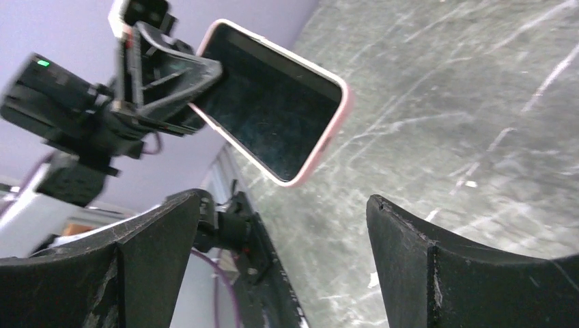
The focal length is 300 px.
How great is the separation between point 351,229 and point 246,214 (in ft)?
0.823

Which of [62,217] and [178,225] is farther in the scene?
[62,217]

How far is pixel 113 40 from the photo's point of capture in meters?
0.561

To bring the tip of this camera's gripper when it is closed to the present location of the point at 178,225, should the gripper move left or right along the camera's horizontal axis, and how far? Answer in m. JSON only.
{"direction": "left", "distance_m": 0.042}

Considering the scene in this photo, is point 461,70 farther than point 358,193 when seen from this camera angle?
No

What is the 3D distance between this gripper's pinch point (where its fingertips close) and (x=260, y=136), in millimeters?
65

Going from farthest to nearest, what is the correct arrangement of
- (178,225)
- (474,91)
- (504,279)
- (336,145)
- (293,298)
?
1. (336,145)
2. (293,298)
3. (474,91)
4. (178,225)
5. (504,279)

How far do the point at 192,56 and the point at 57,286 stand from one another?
0.217 meters

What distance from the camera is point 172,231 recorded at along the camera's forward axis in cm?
11.6

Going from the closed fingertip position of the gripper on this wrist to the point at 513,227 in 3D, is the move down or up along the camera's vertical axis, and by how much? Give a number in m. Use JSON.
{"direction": "down", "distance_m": 0.036}

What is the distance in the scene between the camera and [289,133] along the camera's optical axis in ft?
0.612

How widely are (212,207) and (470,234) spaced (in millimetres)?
364

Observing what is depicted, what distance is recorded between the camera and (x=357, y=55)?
482 millimetres

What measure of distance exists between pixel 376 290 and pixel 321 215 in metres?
0.132

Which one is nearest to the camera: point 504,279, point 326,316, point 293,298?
point 504,279

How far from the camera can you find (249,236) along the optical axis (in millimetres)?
524

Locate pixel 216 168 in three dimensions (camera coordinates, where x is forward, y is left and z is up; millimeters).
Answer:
(767, 204, -15)

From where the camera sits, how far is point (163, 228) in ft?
0.353

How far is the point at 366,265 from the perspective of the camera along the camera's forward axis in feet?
1.119

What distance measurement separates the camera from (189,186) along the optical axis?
79.3cm

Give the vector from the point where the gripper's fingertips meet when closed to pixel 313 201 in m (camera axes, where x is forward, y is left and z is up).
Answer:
(0.297, -0.034, -0.040)

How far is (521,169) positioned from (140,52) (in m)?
0.353

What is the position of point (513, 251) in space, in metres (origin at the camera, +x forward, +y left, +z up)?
(0.242, -0.181, -0.073)

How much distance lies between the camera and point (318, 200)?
1.439 feet

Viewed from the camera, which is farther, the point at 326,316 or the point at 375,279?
the point at 326,316

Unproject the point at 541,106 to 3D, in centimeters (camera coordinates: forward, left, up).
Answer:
(26.1, -22.0, 5.0)

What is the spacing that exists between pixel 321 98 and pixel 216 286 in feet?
1.657
